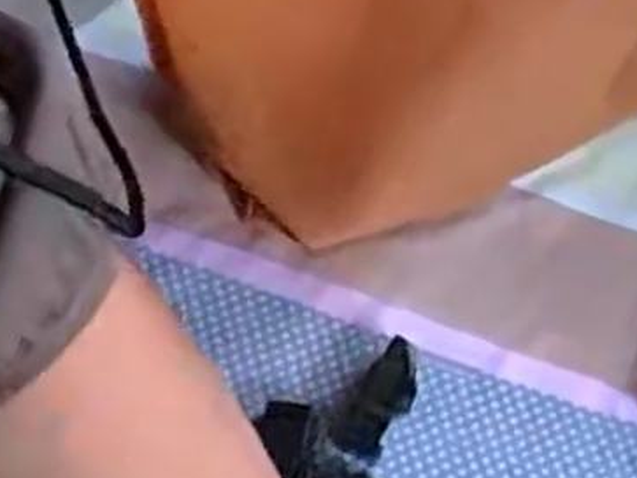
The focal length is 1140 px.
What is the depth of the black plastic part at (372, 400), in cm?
46.2
